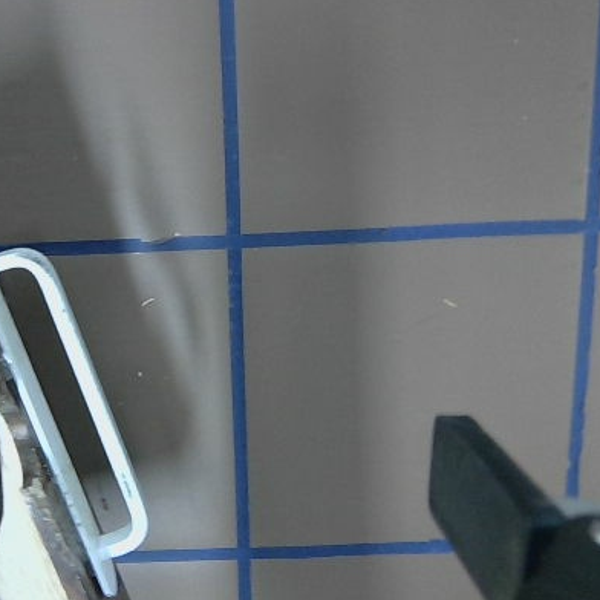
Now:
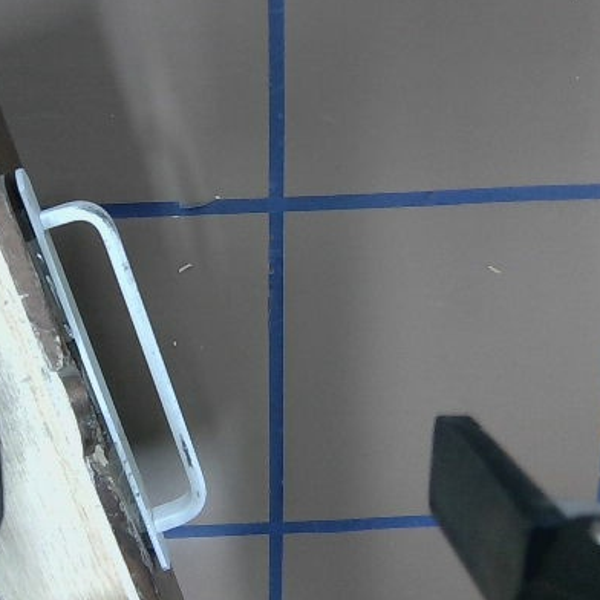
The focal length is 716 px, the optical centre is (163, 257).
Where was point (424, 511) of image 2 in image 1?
[389, 539]
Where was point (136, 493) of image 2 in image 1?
[78, 523]
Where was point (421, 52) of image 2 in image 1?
[371, 94]
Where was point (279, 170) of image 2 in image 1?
[236, 208]
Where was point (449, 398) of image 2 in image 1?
[411, 427]
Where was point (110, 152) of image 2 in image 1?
[75, 192]
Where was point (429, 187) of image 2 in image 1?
[383, 223]
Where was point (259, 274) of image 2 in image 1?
[220, 308]
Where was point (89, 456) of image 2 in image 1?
[26, 489]
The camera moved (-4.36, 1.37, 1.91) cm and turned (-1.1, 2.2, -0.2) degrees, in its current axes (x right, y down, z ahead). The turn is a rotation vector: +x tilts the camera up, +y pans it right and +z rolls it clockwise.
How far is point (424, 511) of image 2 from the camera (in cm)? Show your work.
In image 1: (389, 539)
Lens distortion: small
Corrected for the turn = (389, 539) rotated by (1.1, -2.2, 0.2) degrees = (357, 521)
Shift in x = 357 − 424 = -67 px
Pixels from centre = 357 − 163 = 194 px
Depth = (focal length × move right − pixels from centre × move ahead) / shift = (716 × (-4.36) − 194 × 1.91) / (-67) = (-3121.76 − 370.54) / (-67) = -3492.3 / (-67) = 52.1 cm
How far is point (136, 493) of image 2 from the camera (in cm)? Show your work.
In image 1: (78, 523)
Lens distortion: small
Corrected for the turn = (78, 523) rotated by (1.1, -2.2, 0.2) degrees = (50, 508)
Shift in x = 50 − 136 = -86 px
Pixels from centre = 50 − 163 = -113 px
Depth = (focal length × move right − pixels from centre × move ahead) / shift = (716 × (-4.36) − (-113) × 1.91) / (-86) = (-3121.76 − (-215.83)) / (-86) = -2905.93 / (-86) = 33.8 cm
